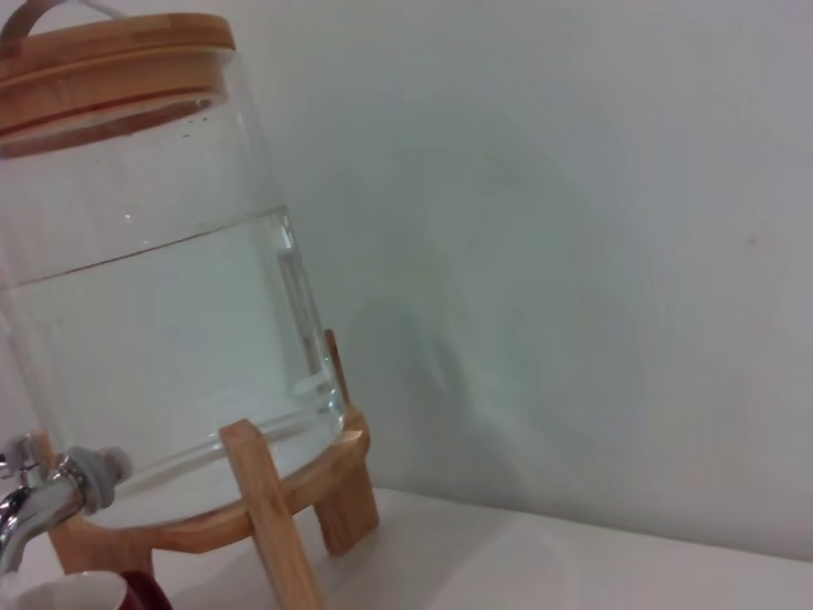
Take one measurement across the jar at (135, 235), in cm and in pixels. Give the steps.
Real size: about 21.9 cm
Edge pixels: (76, 29), (214, 507)
Size in pixels = sqrt((214 - 76)^2 + (507 - 29)^2) = 498 px
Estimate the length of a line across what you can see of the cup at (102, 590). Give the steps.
Real size: about 6.5 cm
Edge pixels: (26, 590), (161, 590)
Size in pixels = 161 - 26 = 135 px
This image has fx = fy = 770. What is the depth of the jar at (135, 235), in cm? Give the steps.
Depth = focal length * real size / size in pixels = 770 * 21.9 / 498 = 33.9 cm
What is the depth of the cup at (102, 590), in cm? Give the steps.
Depth = focal length * real size / size in pixels = 770 * 6.5 / 135 = 37.1 cm
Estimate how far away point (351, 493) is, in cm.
50.5
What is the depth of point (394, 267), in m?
0.51
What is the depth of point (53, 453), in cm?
36.8
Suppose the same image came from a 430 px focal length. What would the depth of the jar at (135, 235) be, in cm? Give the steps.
Depth = focal length * real size / size in pixels = 430 * 21.9 / 498 = 18.9 cm
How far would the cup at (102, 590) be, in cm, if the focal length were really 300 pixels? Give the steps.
Depth = focal length * real size / size in pixels = 300 * 6.5 / 135 = 14.4 cm
